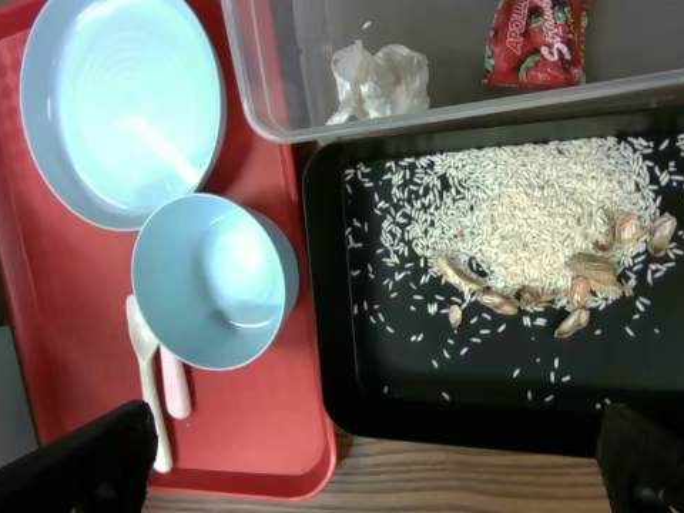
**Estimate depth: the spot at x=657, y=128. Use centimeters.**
Around 23.8 cm

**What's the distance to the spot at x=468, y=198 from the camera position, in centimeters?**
Around 28.5 cm

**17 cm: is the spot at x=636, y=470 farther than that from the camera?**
No

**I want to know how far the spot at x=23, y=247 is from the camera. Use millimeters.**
Around 435 mm

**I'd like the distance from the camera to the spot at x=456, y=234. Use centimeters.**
Around 29.0 cm

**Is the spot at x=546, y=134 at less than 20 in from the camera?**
Yes

